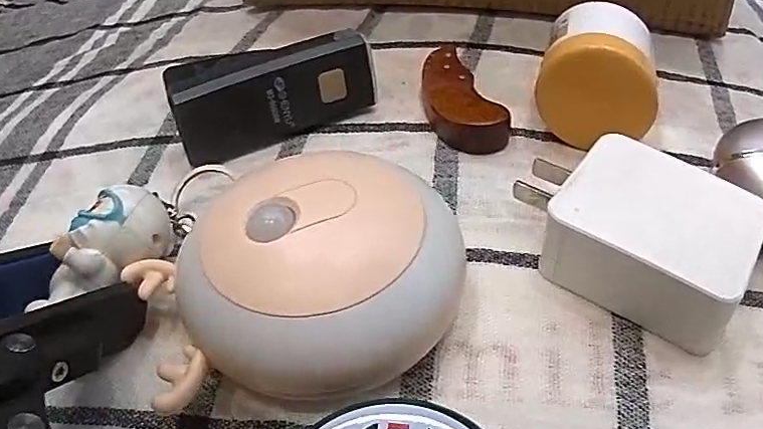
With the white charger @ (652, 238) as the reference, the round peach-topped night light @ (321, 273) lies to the left in the picture.
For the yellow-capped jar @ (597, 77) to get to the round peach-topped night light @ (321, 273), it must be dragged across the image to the left.
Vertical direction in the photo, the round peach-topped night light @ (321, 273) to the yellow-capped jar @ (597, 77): up.
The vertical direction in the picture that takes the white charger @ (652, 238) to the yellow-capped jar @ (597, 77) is up.
